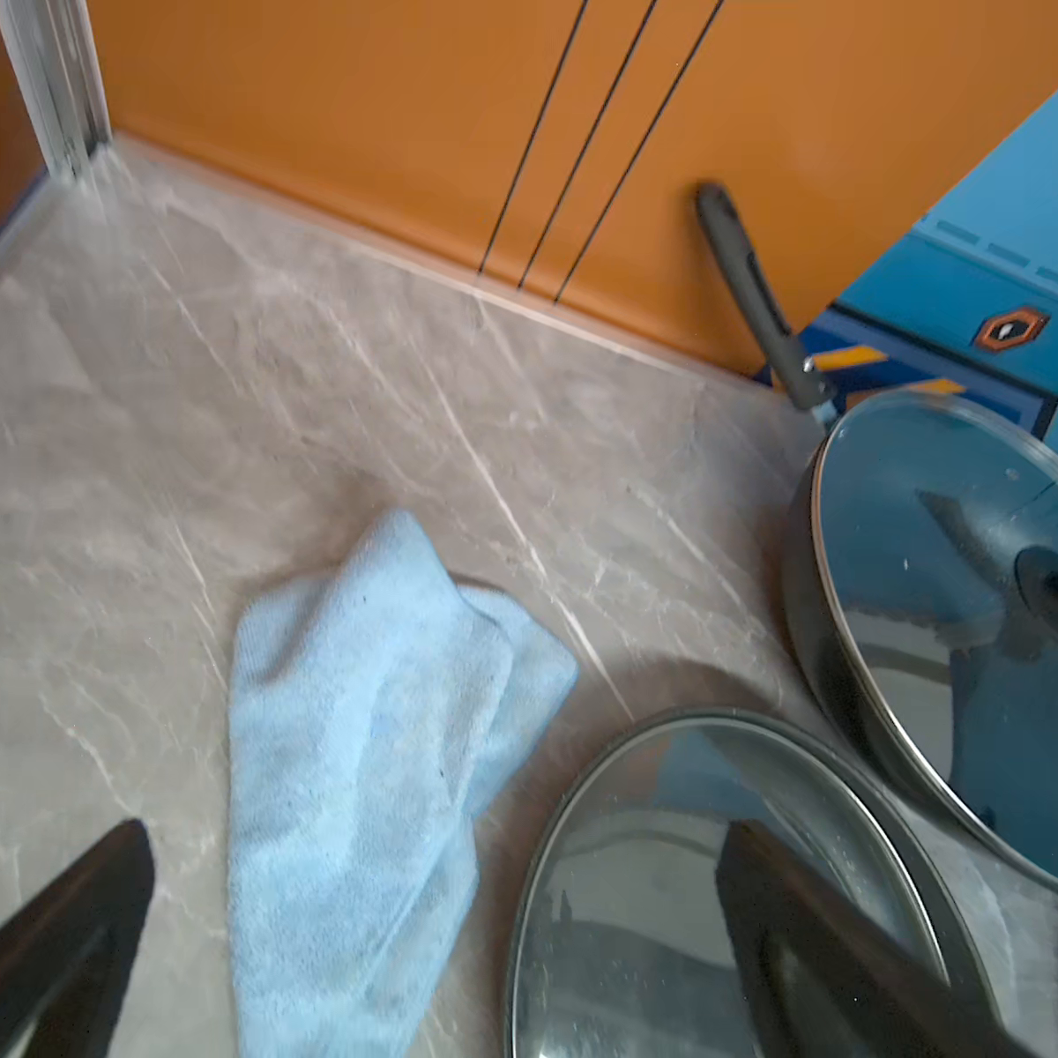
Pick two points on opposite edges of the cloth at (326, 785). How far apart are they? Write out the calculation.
Actual size ~ 14.0 cm
Edge pixels: (229, 741), (476, 853)
Size in the image = sqrt((476 - 229)**2 + (853 - 741)**2) = 271 px
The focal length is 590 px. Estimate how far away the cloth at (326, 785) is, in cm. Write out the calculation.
Depth = focal length * actual size / size in the image = 590 * 14.0 / 271 = 30.5 cm
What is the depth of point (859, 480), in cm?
45.3
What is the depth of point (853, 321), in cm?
49.7
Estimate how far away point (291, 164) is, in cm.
47.8
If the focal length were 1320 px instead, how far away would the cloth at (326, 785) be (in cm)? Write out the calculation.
Depth = focal length * actual size / size in the image = 1320 * 14.0 / 271 = 68.2 cm
